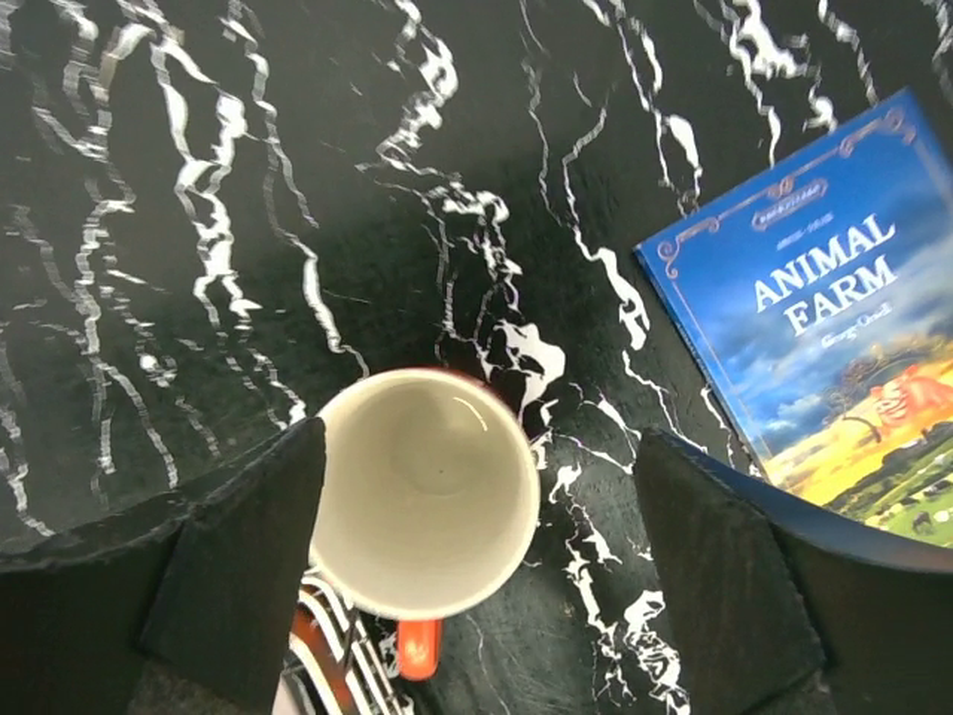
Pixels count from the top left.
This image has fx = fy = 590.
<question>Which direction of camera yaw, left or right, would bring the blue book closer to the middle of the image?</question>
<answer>Right</answer>
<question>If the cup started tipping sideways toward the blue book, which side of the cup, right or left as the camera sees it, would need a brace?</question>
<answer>Right</answer>
